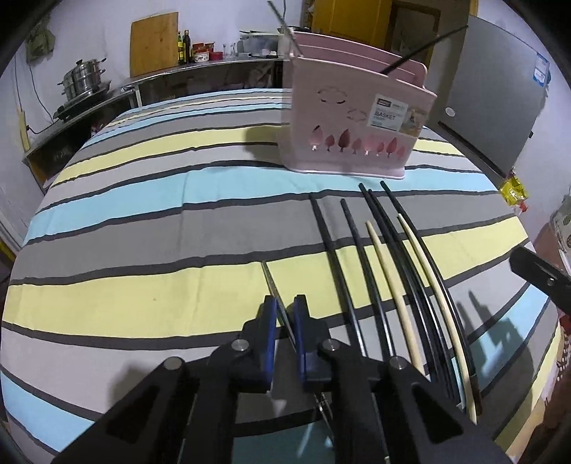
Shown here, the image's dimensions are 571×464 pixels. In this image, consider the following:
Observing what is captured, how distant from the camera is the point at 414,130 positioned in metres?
0.172

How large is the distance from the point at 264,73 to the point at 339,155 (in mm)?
1569

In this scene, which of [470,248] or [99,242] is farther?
[470,248]

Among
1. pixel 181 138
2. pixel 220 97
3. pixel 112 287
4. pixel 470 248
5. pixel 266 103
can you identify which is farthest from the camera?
pixel 220 97

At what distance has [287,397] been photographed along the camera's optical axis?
0.306 feet

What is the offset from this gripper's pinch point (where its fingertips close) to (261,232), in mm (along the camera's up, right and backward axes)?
(44, -15, -24)

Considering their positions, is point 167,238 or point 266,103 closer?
point 167,238

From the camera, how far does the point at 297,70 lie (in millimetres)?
131

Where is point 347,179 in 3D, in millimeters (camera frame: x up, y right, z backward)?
(64, 63, -201)

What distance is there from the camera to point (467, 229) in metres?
0.180

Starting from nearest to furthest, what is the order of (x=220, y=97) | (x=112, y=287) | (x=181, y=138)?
(x=112, y=287) < (x=181, y=138) < (x=220, y=97)

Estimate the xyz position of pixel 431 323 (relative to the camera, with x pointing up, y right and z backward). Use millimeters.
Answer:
(-54, 104, -120)

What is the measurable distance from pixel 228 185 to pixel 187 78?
145.1cm

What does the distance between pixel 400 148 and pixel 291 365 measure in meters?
0.223

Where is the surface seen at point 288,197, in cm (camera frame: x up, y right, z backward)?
(4.0, 0.5, -17.8)

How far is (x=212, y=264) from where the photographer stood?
0.447 ft

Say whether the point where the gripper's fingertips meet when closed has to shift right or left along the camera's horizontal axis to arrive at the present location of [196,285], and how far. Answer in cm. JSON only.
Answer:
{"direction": "left", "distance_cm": 5.3}

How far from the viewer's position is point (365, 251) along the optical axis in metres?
0.149

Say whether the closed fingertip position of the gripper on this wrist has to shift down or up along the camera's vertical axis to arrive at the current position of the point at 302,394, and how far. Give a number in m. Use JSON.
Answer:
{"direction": "down", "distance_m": 0.043}

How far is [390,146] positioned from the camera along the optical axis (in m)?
0.190

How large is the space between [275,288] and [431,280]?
119 millimetres

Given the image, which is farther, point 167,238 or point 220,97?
point 220,97

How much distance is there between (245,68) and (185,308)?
65.43 inches

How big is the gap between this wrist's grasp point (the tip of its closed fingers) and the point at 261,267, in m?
0.026

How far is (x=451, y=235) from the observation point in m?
0.172

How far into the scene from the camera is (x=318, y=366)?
0.070m

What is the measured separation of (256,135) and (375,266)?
20.5 centimetres
